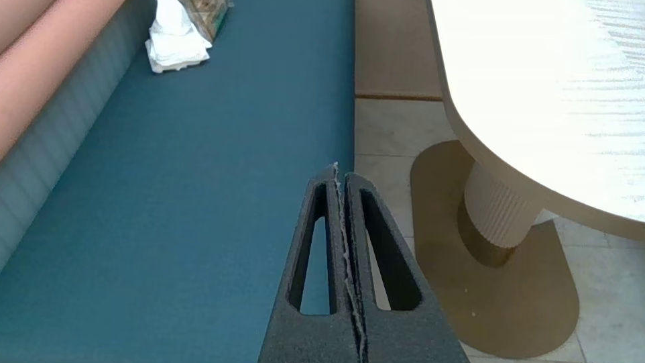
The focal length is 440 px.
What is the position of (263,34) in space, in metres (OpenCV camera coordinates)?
(-0.153, -0.373, 1.113)

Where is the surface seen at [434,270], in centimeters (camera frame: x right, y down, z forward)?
(29.3, 23.2, 116.1)

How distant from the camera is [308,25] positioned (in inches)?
45.07

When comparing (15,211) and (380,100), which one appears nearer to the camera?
(15,211)

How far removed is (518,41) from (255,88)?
583 mm

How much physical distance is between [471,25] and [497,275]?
0.818 meters

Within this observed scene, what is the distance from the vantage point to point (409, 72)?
166.5 centimetres

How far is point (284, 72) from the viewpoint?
98.9 cm

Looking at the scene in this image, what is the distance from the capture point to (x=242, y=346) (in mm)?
553

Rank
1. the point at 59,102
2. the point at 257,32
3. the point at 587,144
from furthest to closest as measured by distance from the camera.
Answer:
the point at 257,32
the point at 59,102
the point at 587,144

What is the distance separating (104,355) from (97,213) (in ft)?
0.830

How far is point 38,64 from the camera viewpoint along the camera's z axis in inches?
25.20

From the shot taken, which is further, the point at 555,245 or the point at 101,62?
the point at 555,245

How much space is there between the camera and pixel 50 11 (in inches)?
26.75

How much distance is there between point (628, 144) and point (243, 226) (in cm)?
50.0

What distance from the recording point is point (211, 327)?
569mm

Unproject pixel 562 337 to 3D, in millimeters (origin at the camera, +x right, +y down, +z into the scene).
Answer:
(566, 368, 1045)

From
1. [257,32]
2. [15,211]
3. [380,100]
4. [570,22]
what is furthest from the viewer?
[380,100]

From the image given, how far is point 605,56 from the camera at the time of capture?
1.546 ft

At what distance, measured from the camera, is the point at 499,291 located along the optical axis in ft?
3.682

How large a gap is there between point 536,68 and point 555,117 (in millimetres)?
79

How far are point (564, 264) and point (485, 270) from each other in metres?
0.211

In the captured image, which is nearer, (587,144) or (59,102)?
(587,144)
